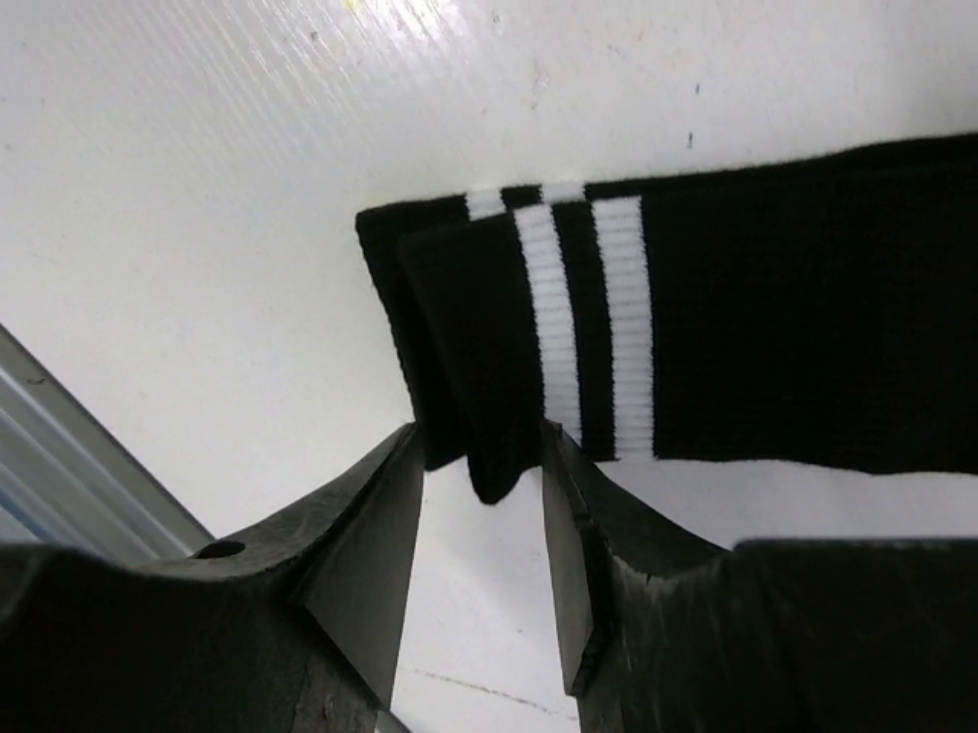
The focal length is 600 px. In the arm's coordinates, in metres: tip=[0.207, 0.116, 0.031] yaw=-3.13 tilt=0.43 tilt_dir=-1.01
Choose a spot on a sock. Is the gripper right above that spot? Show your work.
Sock: pixel (789, 316)
Going straight down, the gripper lands at: (486, 423)
Error right in the image ≈ 0.067 m
Error up in the image ≈ 0.033 m
Image right, in the arm's axes = (cos(yaw), sin(yaw)) = (cos(-3.13), sin(-3.13)) = (-1.000, -0.012)
Image up, in the arm's axes = (-sin(yaw), cos(yaw)) = (0.012, -1.000)
Move = error right × image right + error up × image up = 0.067 × (-1.000, -0.012) + 0.033 × (0.012, -1.000) = (-0.067, -0.034) m
Goal = tip + move = (0.207, 0.116) + (-0.067, -0.034) = (0.140, 0.082) m
Distance to move = √((-0.067)² + (-0.034)²) = 0.075 m
Lined up (within 0.02 m)? 0.075 ≥ 0.02, so no
